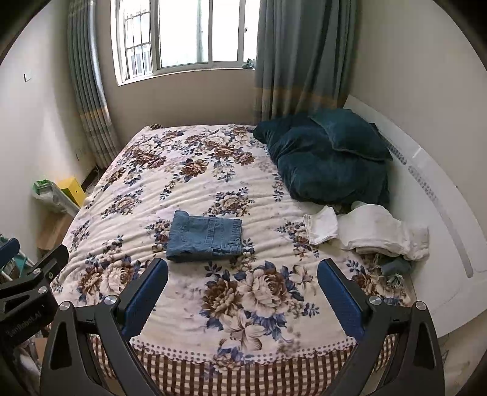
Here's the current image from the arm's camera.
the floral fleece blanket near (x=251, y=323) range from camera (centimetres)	54.8
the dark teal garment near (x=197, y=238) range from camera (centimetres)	73.1
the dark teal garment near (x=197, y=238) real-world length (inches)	11.7
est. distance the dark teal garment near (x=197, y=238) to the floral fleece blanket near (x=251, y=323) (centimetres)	38.8
